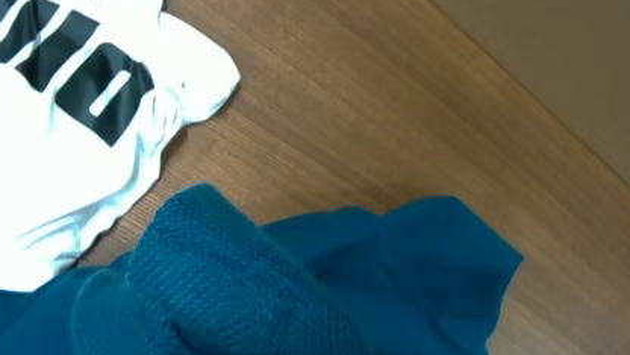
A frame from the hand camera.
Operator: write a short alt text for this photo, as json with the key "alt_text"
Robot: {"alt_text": "two crumpled pieces of fabric lying on a brown wood-grain surface, seen from above"}
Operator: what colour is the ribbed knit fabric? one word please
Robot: teal
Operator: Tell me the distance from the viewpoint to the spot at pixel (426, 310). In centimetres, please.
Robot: About 41.6 centimetres
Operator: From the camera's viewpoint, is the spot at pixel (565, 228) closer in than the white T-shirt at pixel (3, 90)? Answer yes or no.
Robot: No
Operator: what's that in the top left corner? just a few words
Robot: a white garment with a black print
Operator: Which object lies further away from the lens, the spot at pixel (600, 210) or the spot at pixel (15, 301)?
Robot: The spot at pixel (600, 210)
